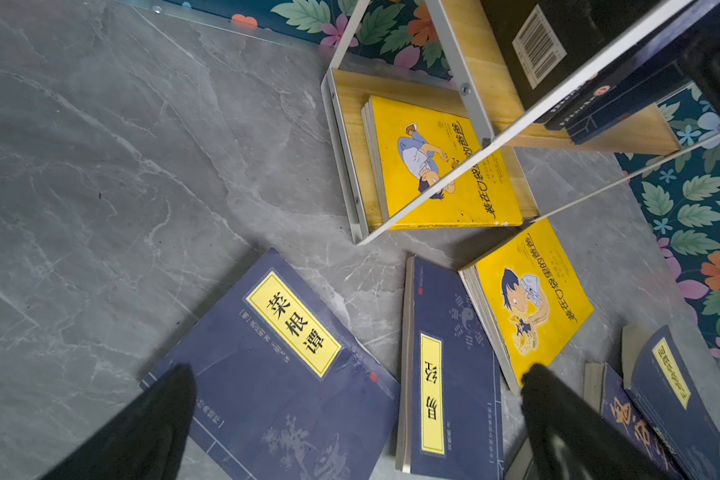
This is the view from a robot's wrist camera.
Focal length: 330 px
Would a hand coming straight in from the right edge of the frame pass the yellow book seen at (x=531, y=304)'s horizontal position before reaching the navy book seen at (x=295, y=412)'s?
yes
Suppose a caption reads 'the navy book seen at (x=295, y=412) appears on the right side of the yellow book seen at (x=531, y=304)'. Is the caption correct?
no
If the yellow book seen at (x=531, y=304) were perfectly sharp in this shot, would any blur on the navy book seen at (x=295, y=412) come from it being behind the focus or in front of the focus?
in front of the focus
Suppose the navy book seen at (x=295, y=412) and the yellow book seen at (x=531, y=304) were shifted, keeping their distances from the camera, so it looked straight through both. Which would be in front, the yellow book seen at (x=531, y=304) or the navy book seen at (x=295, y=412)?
the navy book
